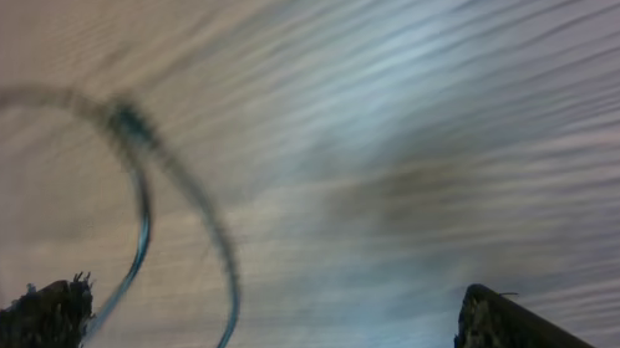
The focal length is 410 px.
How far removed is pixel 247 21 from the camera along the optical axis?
240 millimetres

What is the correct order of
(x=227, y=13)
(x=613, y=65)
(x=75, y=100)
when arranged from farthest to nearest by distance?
(x=75, y=100)
(x=227, y=13)
(x=613, y=65)

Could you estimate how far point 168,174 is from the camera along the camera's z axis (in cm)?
26.5

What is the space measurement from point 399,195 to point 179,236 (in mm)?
145

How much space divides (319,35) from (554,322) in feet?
0.66

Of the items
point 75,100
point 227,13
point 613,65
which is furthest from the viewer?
point 75,100

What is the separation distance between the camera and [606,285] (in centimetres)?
21.7

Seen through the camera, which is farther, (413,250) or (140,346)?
(140,346)

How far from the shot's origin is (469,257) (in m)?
0.23

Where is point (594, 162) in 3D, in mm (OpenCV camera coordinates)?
(140, -6, 211)

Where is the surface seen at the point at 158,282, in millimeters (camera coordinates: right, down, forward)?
(-106, 76, 277)

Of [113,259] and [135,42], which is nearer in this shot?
[135,42]

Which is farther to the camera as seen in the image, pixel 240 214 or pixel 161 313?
pixel 161 313

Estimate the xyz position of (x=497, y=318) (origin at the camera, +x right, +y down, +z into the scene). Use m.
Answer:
(0.037, 0.029, 0.084)

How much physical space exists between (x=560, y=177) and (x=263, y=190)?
0.527 ft

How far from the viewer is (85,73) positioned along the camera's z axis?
0.27 meters

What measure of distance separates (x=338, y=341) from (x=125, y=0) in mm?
261

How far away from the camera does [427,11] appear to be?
0.22 meters

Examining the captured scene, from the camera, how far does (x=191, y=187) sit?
0.26 meters

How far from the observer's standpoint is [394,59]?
225 mm

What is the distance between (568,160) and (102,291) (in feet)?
1.01

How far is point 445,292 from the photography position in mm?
235

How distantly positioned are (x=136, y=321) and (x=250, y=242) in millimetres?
111
